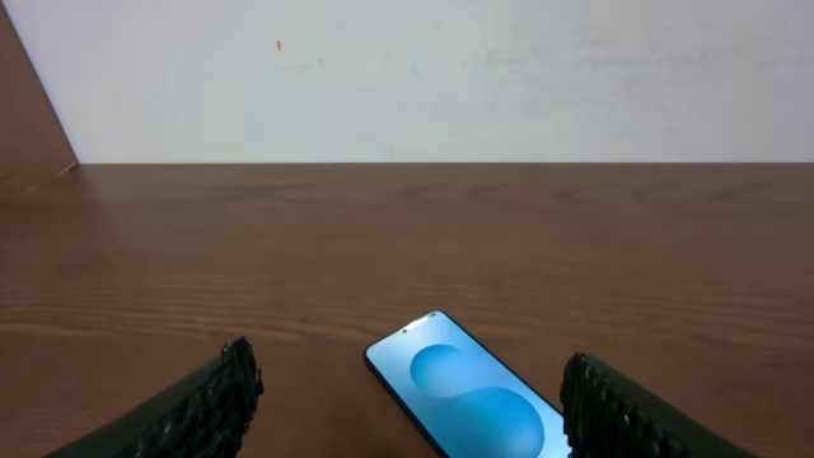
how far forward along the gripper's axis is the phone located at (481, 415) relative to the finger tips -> 4.3 inches.
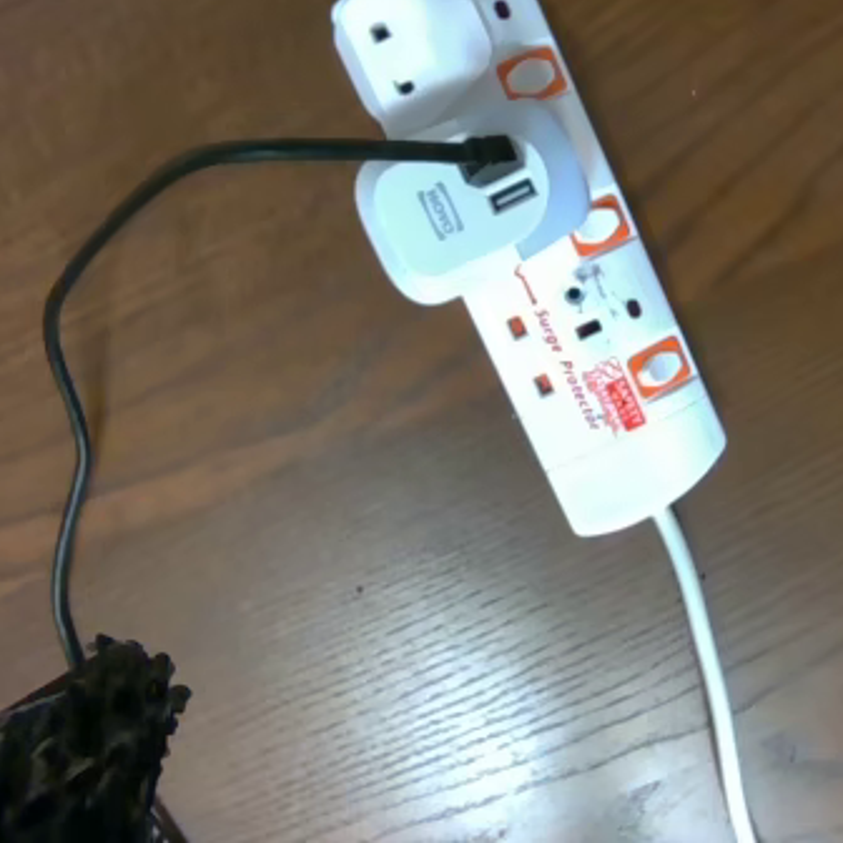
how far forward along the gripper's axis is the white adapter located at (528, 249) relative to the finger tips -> 6.9 inches.
